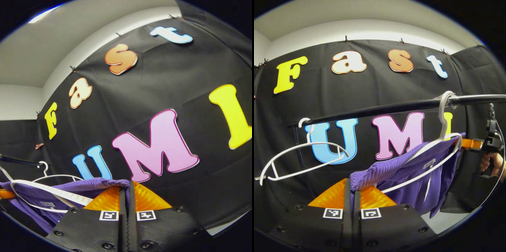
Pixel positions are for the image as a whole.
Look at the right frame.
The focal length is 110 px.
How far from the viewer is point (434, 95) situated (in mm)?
721

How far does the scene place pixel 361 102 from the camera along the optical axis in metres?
0.635

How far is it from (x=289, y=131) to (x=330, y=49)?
720 millimetres

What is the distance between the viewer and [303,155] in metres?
0.551

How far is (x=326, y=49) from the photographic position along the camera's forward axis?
55.9 cm

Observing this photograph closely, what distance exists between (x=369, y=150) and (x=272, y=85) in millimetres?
853

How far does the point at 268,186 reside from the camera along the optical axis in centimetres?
42.2

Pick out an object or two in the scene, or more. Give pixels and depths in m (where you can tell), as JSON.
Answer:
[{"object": "white hanger", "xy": [444, 127]}, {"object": "purple shirt", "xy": [408, 175], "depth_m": 0.174}, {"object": "rail", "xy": [394, 106], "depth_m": 0.182}]

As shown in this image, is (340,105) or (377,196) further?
(340,105)

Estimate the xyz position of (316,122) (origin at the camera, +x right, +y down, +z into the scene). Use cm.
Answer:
(-16.1, -1.2, 25.4)

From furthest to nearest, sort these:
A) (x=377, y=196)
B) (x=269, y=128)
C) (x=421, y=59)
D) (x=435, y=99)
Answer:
(x=421, y=59) > (x=269, y=128) > (x=435, y=99) > (x=377, y=196)

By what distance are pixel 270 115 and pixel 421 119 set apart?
0.982 m

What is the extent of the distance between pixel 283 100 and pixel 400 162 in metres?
0.771

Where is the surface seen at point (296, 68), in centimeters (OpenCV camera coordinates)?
(-52.9, -46.4, 50.5)

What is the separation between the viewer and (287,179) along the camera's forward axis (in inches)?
20.70

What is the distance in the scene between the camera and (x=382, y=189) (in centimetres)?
15.8

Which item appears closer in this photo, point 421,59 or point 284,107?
point 284,107

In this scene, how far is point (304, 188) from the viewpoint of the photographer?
56.8 centimetres
